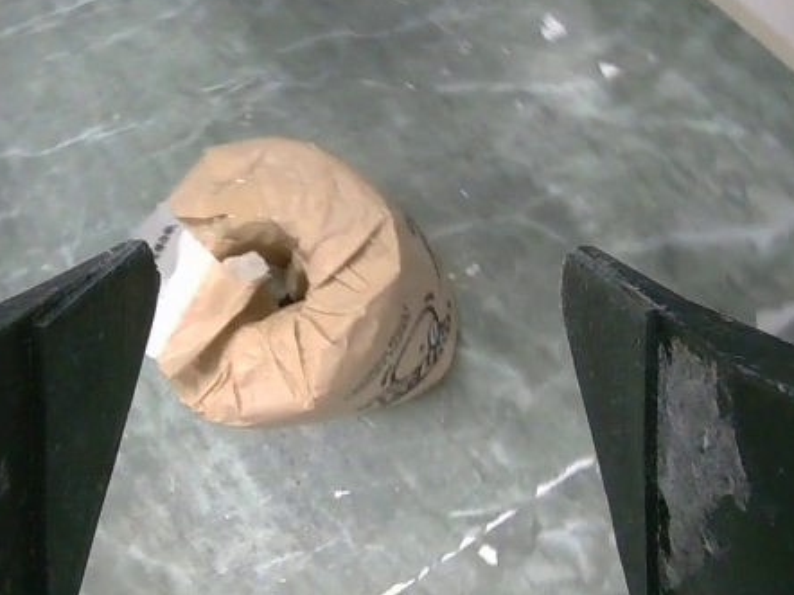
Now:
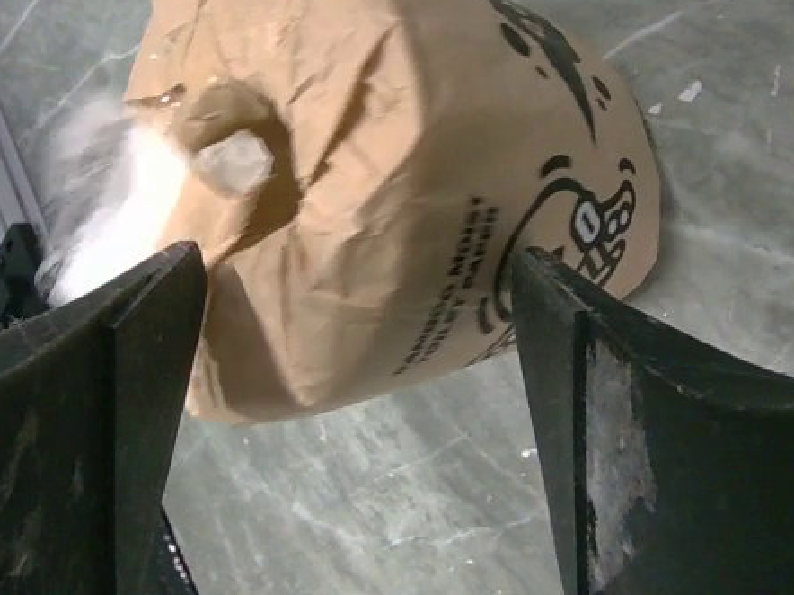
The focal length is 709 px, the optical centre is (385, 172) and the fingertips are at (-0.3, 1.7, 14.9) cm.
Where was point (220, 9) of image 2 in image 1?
[266, 179]
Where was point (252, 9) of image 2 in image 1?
[294, 186]
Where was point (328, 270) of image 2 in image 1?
[343, 333]
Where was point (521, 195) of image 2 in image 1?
[417, 310]
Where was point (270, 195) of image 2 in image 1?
[261, 291]
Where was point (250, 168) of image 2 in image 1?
[264, 275]
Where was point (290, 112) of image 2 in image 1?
[314, 247]
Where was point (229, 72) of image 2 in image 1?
[269, 216]
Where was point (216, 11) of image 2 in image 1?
[262, 179]
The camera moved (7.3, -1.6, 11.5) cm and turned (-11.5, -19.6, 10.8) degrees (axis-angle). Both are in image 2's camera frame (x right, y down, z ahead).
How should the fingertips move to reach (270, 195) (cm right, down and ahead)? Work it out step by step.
Match in image 1: (261, 291)
Lens distortion: small
Without the rotation = (261, 291) rotated by (11.5, 19.6, -10.8) degrees = (516, 145)
Parallax in x = 516 − 270 = 246 px
Pixels from centre = 516 − 385 = 131 px
Depth = (focal length × move right − pixels from centre × move ahead) ÷ parallax = (709 × 7.3 − 131 × 11.5) ÷ 246 = (5175.7 − 1506.5) ÷ 246 = 3669.2 ÷ 246 = 14.9 cm
Right of the camera = (x − centre x) × depth ÷ focal length = (270 − 385) × 14.9 ÷ 709 = -2.4 cm
Down from the camera = (y − centre y) × depth ÷ focal length = (195 − 172) × 14.9 ÷ 709 = 0.5 cm
Offset = (right, down, depth) − fingertips = (-2.4, 0.5, 14.9) − (-0.3, 1.7, 14.9) = (-2.1, -1.2, 0.0) cm
If I closed now, would that point be between the fingertips? maybe
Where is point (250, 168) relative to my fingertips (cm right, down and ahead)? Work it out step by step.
Match in image 1: (264, 275)
Lens distortion: small
Without the rotation = (264, 275) rotated by (11.5, 19.6, -10.8) degrees = (516, 129)
Parallax in x = 516 − 250 = 266 px
Pixels from centre = 516 − 385 = 131 px
Depth = (focal length × move right − pixels from centre × move ahead) ÷ parallax = (709 × 7.3 − 131 × 11.5) ÷ 266 = (5175.7 − 1506.5) ÷ 266 = 3669.2 ÷ 266 = 13.8 cm
Right of the camera = (x − centre x) × depth ÷ focal length = (250 − 385) × 13.8 ÷ 709 = -2.6 cm
Down from the camera = (y − centre y) × depth ÷ focal length = (168 − 172) × 13.8 ÷ 709 = -0.1 cm
Offset = (right, down, depth) − fingertips = (-2.6, -0.1, 13.8) − (-0.3, 1.7, 14.9) = (-2.3, -1.8, -1.1) cm
If I closed now, would that point be between the fingertips? no
